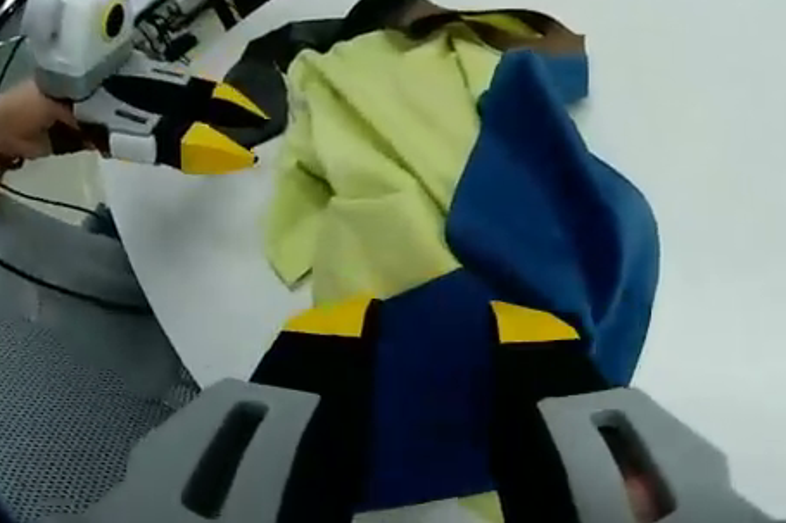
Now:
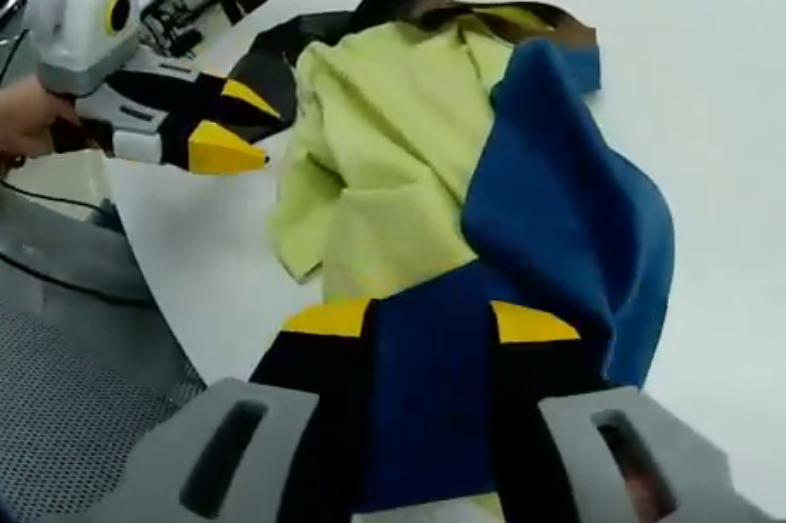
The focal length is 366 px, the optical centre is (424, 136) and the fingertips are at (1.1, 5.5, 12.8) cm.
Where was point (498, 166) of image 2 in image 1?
[482, 176]
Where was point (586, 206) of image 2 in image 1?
[570, 216]
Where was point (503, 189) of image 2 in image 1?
[487, 198]
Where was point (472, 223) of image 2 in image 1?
[456, 232]
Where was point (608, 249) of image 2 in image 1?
[592, 259]
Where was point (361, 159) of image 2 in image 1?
[349, 169]
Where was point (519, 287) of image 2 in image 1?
[502, 294]
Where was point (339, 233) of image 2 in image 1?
[327, 242]
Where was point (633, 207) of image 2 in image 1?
[616, 218]
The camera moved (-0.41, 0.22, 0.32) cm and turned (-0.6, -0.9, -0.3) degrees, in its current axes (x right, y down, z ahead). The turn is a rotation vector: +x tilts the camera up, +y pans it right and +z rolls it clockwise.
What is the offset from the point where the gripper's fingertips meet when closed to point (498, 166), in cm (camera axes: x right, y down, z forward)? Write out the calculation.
Match in image 1: (482, 176)
Lens distortion: small
With the camera's turn undone = (482, 176) rotated by (0.6, 0.9, 0.3) degrees = (488, 173)
Disparity in x = 488 - 498 = -10 px
Pixels from centre = 488 - 424 = 64 px
Depth = (focal length * move right - pixels from centre * move ahead) / disparity = (366 * (-0.41) - 64 * 0.32) / (-10) = (-150.06 - 20.48) / (-10) = -170.54 / (-10) = 17.1 cm
Right of the camera = (x - centre x) * depth / focal length = (498 - 424) * 17.1 / 366 = 3.5 cm
Down from the camera = (y - centre y) * depth / focal length = (166 - 136) * 17.1 / 366 = 1.4 cm
From the fingertips = (right, down, depth) - fingertips = (3.5, 1.4, 17.1) - (1.1, 5.5, 12.8) = (2.4, -4.1, 4.3) cm
Between the fingers? no
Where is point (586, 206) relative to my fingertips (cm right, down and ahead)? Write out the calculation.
Match in image 1: (570, 216)
Lens distortion: too large to triangulate
Depth by eye ~ 14.7 cm
Right of the camera ~ 7.1 cm
Down from the camera ~ 3.0 cm
From the fingertips = (right, down, depth) - fingertips = (7.1, 3.0, 14.7) - (1.1, 5.5, 12.8) = (6.0, -2.5, 1.9) cm
Between the fingers? no
